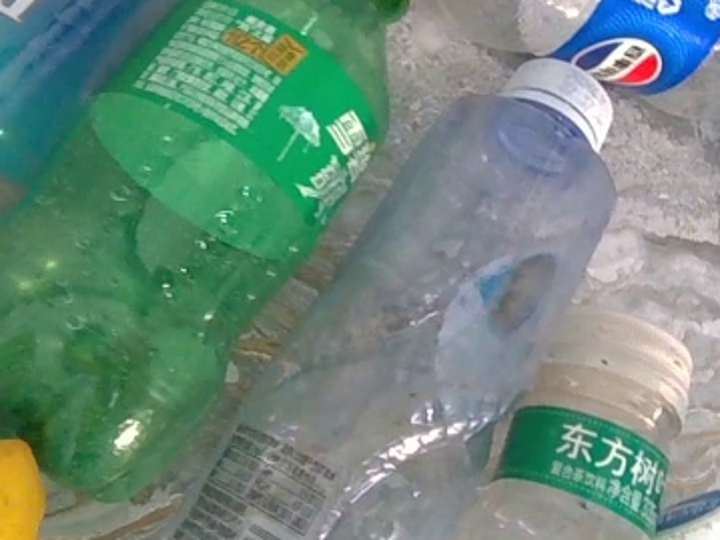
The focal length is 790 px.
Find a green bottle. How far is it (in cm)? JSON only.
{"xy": [149, 245], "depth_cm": 15.1}
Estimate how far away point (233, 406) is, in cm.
19.9
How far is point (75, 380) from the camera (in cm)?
14.4
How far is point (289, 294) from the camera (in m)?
0.214
